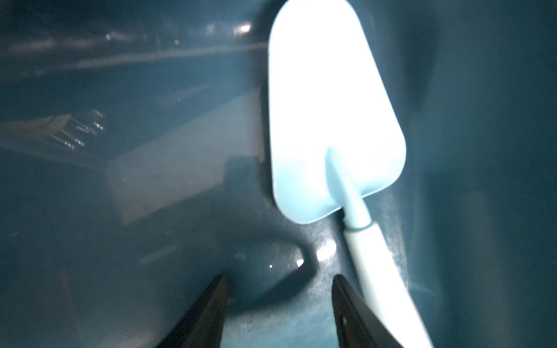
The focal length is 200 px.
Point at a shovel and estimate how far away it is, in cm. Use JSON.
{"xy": [339, 144], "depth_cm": 10.1}
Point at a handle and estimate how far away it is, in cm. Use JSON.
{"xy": [387, 297], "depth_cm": 9.4}
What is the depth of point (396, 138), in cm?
10.3
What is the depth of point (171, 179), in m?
0.09
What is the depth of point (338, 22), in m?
0.09
